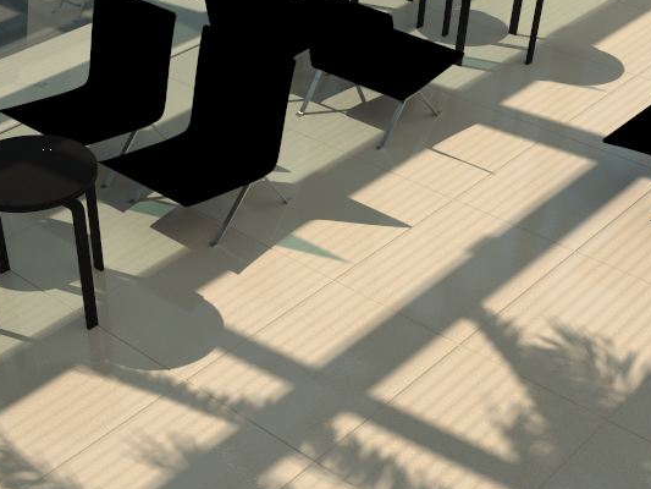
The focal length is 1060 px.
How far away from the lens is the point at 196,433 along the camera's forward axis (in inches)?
189

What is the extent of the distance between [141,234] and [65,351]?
43.7 inches

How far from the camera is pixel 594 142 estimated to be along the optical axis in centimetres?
725

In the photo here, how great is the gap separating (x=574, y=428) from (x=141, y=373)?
207cm

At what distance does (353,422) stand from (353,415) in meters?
0.05

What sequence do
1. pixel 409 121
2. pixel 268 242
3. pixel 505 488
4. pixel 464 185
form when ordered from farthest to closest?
1. pixel 409 121
2. pixel 464 185
3. pixel 268 242
4. pixel 505 488

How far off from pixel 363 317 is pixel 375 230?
83 centimetres

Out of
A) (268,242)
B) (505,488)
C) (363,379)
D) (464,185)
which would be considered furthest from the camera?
(464,185)

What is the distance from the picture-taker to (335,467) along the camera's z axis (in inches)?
184

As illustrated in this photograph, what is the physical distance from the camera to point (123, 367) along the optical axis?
17.0 ft

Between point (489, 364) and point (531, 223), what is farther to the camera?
point (531, 223)

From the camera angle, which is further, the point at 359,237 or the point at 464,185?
the point at 464,185

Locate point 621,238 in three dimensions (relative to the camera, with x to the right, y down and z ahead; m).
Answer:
(1.68, -0.01, 6.31)

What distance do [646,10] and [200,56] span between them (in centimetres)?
426

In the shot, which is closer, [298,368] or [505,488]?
[505,488]

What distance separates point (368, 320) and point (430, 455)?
101 centimetres

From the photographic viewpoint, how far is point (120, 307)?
5.57 meters

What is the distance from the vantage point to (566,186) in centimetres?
678

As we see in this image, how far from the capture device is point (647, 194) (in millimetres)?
6727

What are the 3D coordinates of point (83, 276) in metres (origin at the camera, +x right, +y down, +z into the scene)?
(-1.19, 0.16, 5.23)

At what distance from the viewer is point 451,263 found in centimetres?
604

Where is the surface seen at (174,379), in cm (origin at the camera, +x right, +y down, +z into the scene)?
(-73, 65, 511)

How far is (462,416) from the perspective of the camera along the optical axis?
16.4 ft
